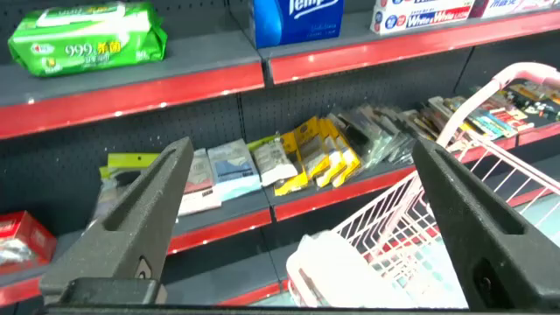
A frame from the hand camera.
Please estimate how far point x=252, y=299 lies from point x=194, y=113. (in m)
Point x=252, y=299 and point x=194, y=113 are 0.686 m apart.

Has point x=414, y=35 got more than 1 m of space between it and the camera? True or false?
false

Which of the two, point x=194, y=113 or point x=515, y=16, is further from the camera?
Given point x=194, y=113 and point x=515, y=16, the farther one from the lens is point x=194, y=113.

Are the camera and point x=248, y=119 more than 2 m apart? True or false?
false

Compute the depth of point x=506, y=116 in camera coordinates. (in m)
Point x=506, y=116 appears at a camera distance of 1.052 m.

How far does the camera sit from point x=219, y=131 (m)?
Judging by eye, point x=219, y=131 is 0.916 m from the camera.

Tell me how far into the scene point x=252, y=299 sits, measured from the camera. (in m)
Point x=252, y=299 has a depth from the camera of 1.032 m.

